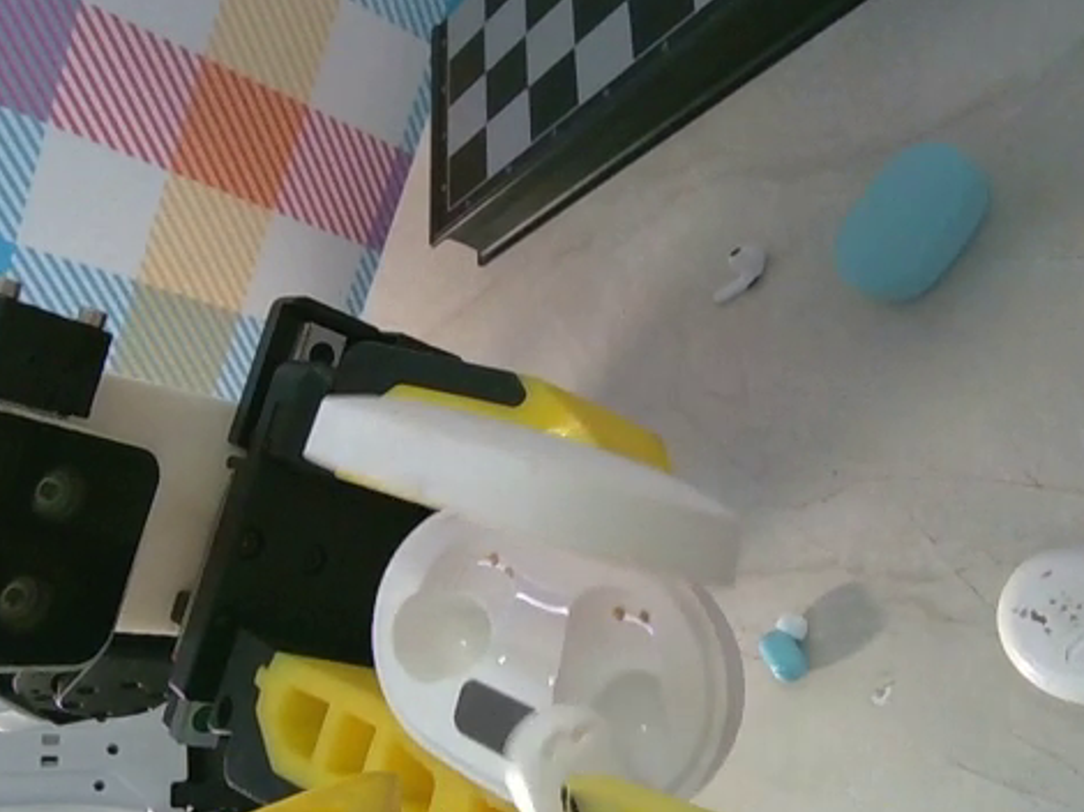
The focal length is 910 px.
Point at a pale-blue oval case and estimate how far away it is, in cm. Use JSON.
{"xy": [912, 217], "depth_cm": 33.6}
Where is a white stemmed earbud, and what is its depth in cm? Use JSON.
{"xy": [543, 757], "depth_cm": 12.2}
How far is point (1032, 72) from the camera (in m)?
0.33
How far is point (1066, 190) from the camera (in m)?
0.32
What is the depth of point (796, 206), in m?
0.41
